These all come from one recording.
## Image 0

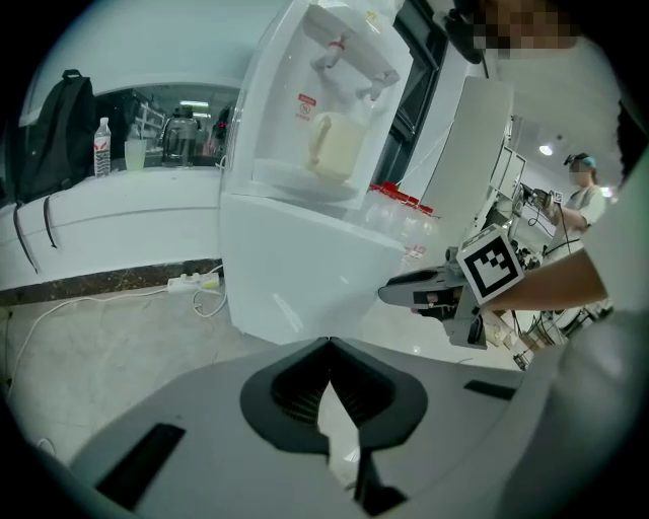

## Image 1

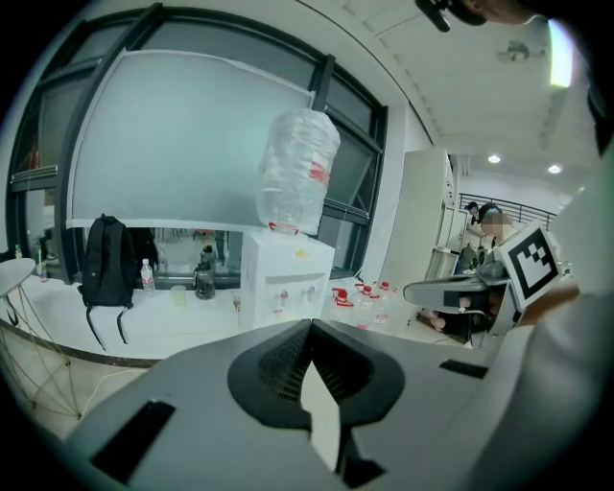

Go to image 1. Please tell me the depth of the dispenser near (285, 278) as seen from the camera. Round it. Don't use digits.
fifty centimetres
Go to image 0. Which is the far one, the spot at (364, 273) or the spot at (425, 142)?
the spot at (425, 142)
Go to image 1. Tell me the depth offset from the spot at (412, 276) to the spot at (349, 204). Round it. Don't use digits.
thirty-nine centimetres
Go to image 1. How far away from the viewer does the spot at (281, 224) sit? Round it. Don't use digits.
forty-seven centimetres
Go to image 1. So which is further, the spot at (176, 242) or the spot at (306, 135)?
the spot at (176, 242)
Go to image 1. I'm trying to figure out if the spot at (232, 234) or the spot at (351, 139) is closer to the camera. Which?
the spot at (232, 234)
